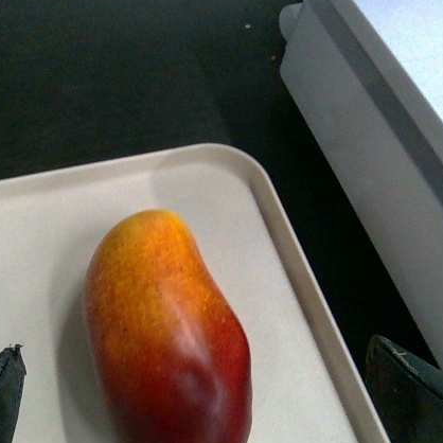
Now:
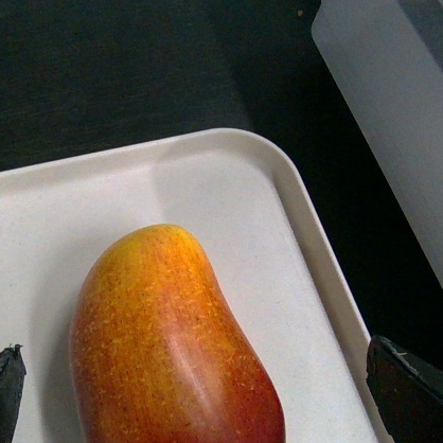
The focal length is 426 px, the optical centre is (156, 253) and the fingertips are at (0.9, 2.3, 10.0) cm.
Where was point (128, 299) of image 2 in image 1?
[128, 255]
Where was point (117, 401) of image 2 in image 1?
[119, 324]
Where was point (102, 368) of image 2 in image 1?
[108, 303]
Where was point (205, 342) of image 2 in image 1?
[186, 285]
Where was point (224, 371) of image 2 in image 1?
[200, 305]
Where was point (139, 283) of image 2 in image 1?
[137, 244]
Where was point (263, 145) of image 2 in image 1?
[241, 157]
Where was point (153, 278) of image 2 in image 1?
[148, 240]
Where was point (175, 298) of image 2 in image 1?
[164, 254]
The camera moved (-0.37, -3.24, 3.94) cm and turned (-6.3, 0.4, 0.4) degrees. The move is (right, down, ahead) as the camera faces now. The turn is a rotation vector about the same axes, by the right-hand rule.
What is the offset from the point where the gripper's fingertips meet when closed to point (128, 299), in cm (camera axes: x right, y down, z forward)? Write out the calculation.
Match in image 1: (128, 255)
Lens distortion: small
Corrected for the turn = (128, 255) rotated by (6.3, -0.4, -0.4) degrees = (125, 208)
Parallax in y = 208 − 299 = -91 px
Pixels from centre = 208 − 253 = -45 px
Depth = (focal length × move down − pixels from centre × move ahead) / parallax = (426 × (-3.24) − (-45) × 3.94) / (-91) = (-1380.24 − (-177.3)) / (-91) = -1202.94 / (-91) = 13.2 cm
Right of the camera = (x − centre x) × depth / focal length = (128 − 156) × 13.2 / 426 = -0.9 cm
Down from the camera = (y − centre y) × depth / focal length = (299 − 253) × 13.2 / 426 = 1.4 cm
From the fingertips = (right, down, depth) − fingertips = (-0.9, 1.4, 13.2) − (0.9, 2.3, 10.0) = (-1.8, -0.9, 3.2) cm
If I closed now, would that point be between the fingertips? no
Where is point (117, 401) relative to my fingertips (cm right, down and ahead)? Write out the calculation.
Match in image 1: (119, 324)
Lens distortion: small
Corrected for the turn = (119, 324) rotated by (6.3, -0.4, -0.4) degrees = (117, 277)
Parallax in y = 277 − 401 = -124 px
Pixels from centre = 277 − 253 = 24 px
Depth = (focal length × move down − pixels from centre × move ahead) / parallax = (426 × (-3.24) − 24 × 3.94) / (-124) = (-1380.24 − 94.56) / (-124) = -1474.8 / (-124) = 11.9 cm
Right of the camera = (x − centre x) × depth / focal length = (117 − 156) × 11.9 / 426 = -1.1 cm
Down from the camera = (y − centre y) × depth / focal length = (401 − 253) × 11.9 / 426 = 4.1 cm
From the fingertips = (right, down, depth) − fingertips = (-1.1, 4.1, 11.9) − (0.9, 2.3, 10.0) = (-2.0, 1.8, 1.9) cm
If I closed now, would that point be between the fingertips? no
